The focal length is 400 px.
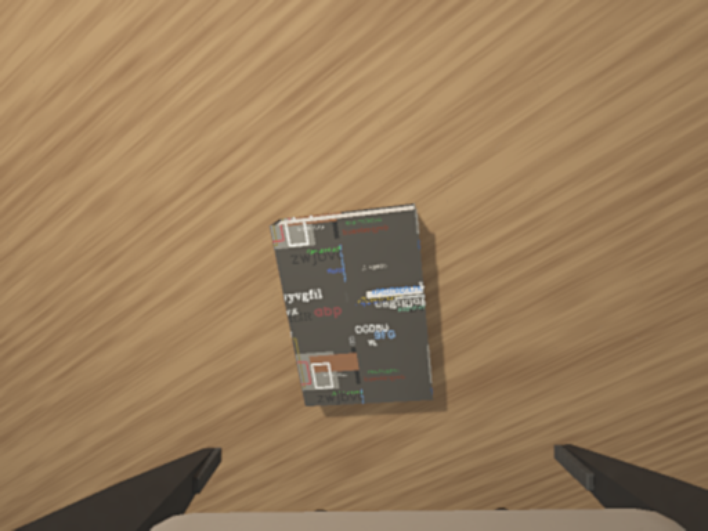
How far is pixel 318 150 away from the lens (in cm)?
32.2

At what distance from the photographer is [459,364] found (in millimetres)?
369

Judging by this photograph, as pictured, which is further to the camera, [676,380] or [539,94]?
[676,380]

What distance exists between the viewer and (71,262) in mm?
375

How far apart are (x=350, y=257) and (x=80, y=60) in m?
0.27

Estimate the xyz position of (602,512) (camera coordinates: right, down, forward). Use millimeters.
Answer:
(44, 43, 69)

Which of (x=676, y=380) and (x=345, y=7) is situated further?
(x=676, y=380)

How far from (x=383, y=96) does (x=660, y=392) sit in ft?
1.17

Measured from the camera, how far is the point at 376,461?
1.351ft

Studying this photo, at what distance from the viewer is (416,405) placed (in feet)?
1.27

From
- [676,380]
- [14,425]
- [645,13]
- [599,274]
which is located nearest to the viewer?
[645,13]

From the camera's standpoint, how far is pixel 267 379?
0.39 metres

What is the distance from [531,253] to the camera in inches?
13.03

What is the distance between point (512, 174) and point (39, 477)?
2.002ft

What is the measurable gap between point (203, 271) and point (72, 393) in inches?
8.52

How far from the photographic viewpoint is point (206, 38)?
0.998 feet

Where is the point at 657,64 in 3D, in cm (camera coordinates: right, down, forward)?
(21.6, -14.3, 28.2)
